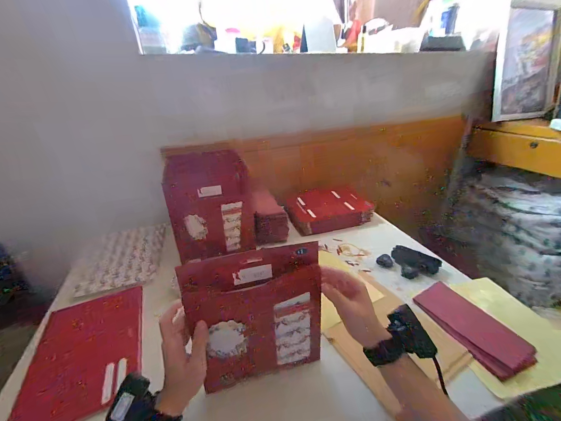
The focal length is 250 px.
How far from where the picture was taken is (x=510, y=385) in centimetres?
39.2

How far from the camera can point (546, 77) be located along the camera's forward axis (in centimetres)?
114.8

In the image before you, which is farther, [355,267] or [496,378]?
[355,267]

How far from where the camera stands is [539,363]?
1.367 feet

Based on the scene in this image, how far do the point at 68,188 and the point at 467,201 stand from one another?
56.32 inches

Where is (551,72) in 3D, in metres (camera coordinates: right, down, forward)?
(1.214, -0.620, 1.134)

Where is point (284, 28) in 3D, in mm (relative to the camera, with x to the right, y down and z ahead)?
(18, -840, 1167)

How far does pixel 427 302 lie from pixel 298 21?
4.181 feet

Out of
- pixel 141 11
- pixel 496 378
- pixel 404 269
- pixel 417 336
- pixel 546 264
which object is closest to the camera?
pixel 417 336

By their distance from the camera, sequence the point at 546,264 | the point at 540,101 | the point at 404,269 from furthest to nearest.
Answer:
the point at 540,101, the point at 546,264, the point at 404,269

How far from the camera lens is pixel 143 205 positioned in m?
0.759

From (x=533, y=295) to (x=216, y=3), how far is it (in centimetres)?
187.4

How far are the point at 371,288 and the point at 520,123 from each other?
1.058 m

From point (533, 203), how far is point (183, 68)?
1.425 meters

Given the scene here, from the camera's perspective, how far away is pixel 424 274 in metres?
0.605

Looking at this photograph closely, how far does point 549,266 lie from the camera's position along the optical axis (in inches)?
42.72

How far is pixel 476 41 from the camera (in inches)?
42.72

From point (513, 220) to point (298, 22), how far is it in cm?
134.9

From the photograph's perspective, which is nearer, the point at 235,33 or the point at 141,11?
the point at 141,11

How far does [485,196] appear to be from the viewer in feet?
3.717

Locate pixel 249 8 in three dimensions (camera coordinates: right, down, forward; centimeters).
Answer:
(-13.7, -88.2, 110.6)

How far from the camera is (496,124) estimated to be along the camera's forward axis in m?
1.127

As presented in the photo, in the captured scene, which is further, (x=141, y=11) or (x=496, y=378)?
(x=141, y=11)
